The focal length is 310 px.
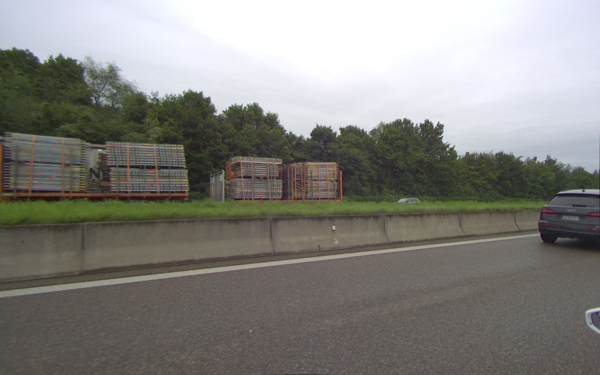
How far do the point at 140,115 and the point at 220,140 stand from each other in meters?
9.45

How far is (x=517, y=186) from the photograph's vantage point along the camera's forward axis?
71622mm

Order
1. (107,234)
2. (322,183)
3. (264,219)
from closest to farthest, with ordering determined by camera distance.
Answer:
(107,234)
(264,219)
(322,183)

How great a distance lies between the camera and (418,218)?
9.52 m

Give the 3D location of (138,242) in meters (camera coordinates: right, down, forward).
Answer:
(-3.02, 0.93, 5.66)

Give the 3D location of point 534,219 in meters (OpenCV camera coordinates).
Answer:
(5.83, 0.72, 7.73)

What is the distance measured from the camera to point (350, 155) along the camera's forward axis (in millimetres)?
47624

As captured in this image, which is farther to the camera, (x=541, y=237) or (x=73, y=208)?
(x=541, y=237)

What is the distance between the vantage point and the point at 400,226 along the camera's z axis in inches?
359

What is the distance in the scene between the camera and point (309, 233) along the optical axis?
7533mm

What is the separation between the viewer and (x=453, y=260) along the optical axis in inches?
256

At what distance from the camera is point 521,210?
26.1 feet

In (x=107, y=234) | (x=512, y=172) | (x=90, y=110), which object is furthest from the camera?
(x=512, y=172)

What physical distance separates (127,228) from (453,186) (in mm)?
61491

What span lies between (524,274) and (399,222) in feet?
12.2

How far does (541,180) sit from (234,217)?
92965 millimetres

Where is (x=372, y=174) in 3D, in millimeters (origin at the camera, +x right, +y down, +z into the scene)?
(11466, -2341, 50674)

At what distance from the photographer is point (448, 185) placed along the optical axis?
2273 inches

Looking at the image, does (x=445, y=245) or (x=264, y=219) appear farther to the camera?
(x=445, y=245)

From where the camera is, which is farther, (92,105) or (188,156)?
(92,105)

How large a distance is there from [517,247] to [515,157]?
7374 cm

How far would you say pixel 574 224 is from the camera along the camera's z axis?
23.5ft

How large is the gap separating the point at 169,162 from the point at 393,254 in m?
10.9
